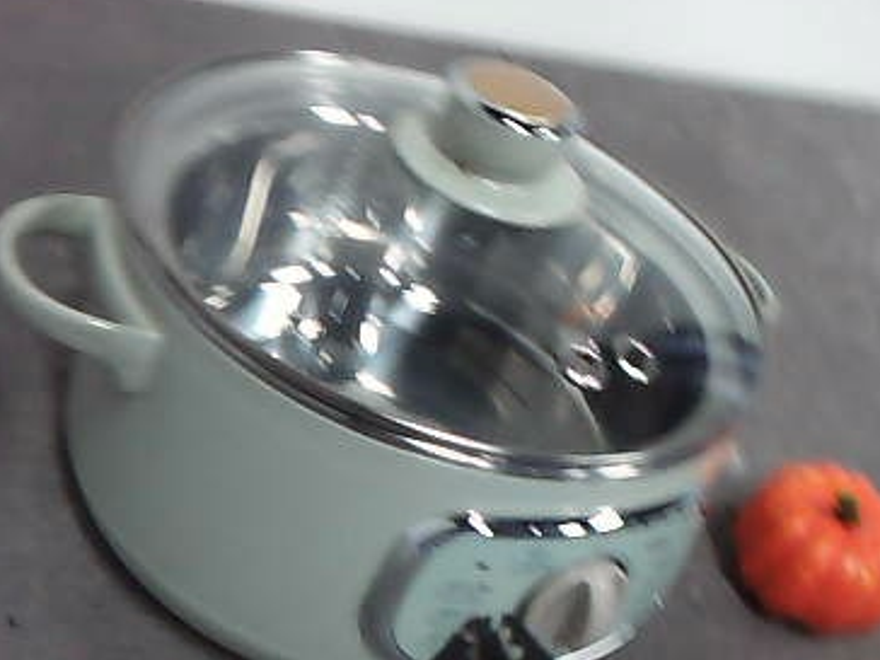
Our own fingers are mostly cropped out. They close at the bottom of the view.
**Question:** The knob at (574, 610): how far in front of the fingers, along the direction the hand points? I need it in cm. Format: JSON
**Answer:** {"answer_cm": 19.4}

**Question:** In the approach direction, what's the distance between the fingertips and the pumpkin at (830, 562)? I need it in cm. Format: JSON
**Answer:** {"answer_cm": 32.0}

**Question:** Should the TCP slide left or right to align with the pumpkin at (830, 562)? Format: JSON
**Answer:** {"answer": "right"}

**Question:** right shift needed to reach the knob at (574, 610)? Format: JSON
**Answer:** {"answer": true}

